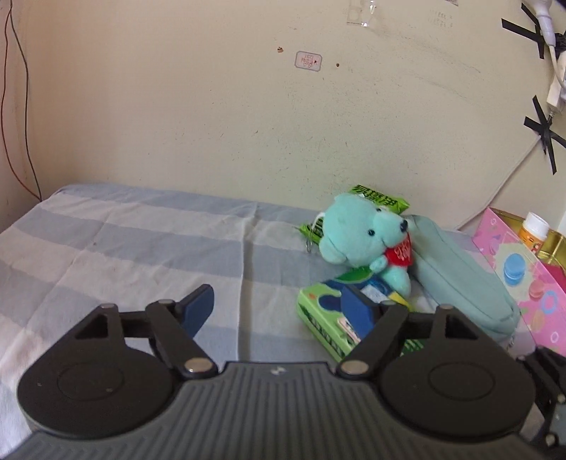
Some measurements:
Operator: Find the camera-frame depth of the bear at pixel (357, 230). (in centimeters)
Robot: 23.9 cm
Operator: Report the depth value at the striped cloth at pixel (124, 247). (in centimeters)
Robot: 26.6 cm
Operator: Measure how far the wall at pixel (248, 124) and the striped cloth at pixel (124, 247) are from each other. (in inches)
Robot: 9.1 in
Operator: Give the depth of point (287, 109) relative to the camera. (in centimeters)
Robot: 33.8 cm
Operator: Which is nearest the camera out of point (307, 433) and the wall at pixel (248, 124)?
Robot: point (307, 433)
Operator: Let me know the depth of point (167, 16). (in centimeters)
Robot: 25.8 cm
